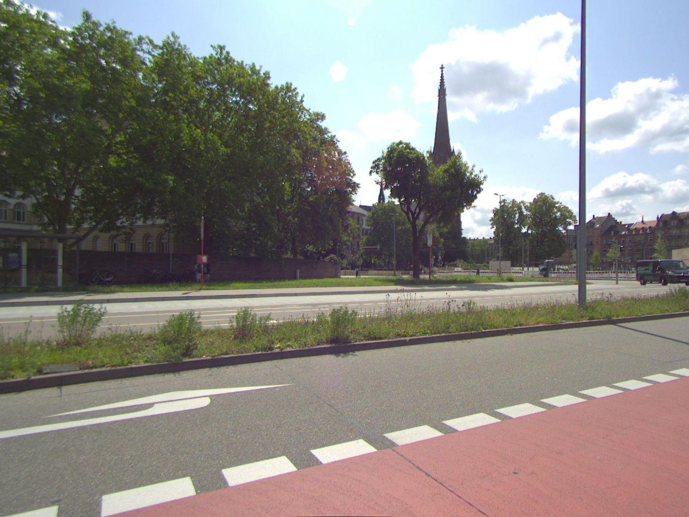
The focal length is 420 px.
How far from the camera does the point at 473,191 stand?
108ft

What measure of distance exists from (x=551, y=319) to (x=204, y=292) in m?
14.2

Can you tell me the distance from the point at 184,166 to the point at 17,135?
11033 millimetres

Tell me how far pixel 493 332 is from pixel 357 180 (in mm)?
39589

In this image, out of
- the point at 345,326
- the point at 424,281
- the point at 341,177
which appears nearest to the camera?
the point at 345,326

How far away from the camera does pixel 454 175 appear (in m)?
33.1

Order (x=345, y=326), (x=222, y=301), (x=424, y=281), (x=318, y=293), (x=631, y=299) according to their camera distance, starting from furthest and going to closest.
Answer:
(x=424, y=281) > (x=318, y=293) > (x=222, y=301) > (x=631, y=299) > (x=345, y=326)

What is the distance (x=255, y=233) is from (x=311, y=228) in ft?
21.2

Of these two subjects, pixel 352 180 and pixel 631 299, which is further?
pixel 352 180

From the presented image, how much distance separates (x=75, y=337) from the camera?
6.28 metres

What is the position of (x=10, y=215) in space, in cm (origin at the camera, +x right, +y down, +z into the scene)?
(-4471, -550, 5695)

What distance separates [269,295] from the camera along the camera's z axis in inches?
757

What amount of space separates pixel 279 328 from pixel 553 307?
7294mm

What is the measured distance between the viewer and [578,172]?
12148 mm

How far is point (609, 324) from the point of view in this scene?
9.93m

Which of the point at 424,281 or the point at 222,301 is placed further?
the point at 424,281

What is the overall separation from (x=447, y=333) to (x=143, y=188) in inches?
1083

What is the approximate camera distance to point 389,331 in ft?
25.9

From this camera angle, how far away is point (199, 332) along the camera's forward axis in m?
7.39

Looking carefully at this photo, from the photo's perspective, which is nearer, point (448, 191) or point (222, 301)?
point (222, 301)

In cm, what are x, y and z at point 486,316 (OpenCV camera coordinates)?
(315, 124, 940)

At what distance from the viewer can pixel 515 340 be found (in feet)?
25.7

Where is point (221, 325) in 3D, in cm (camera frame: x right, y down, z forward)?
(-235, 123, 807)
